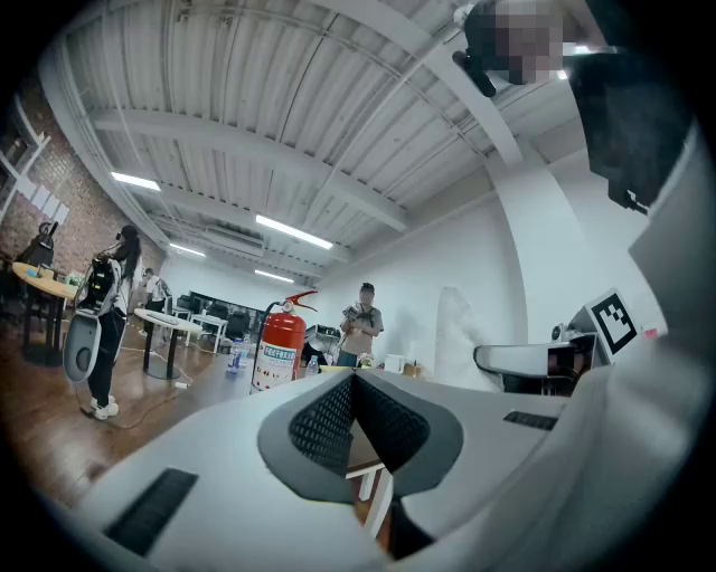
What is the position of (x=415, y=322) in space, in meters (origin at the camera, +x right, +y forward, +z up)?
(0.791, 2.187, -0.508)

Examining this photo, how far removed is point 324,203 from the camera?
2.623m

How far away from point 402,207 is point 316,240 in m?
1.466

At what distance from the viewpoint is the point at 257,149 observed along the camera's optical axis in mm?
1424

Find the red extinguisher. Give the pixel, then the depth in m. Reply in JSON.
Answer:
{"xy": [278, 348], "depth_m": 0.432}

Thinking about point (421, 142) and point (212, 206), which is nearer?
point (421, 142)

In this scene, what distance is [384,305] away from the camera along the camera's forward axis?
2.795m

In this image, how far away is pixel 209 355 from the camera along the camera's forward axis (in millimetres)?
2803

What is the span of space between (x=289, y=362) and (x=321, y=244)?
237.7 cm

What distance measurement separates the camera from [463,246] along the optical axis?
181.6 centimetres

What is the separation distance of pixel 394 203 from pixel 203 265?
5911mm

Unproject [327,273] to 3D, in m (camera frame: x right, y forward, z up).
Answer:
(-0.964, 5.371, 0.381)

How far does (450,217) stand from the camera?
79.12 inches

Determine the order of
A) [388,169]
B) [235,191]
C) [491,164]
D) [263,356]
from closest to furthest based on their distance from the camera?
[263,356], [491,164], [388,169], [235,191]

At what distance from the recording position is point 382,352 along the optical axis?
257.7 centimetres

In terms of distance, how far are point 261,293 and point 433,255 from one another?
17.440 feet

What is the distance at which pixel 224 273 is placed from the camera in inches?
184.06

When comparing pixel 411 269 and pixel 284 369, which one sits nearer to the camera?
pixel 284 369
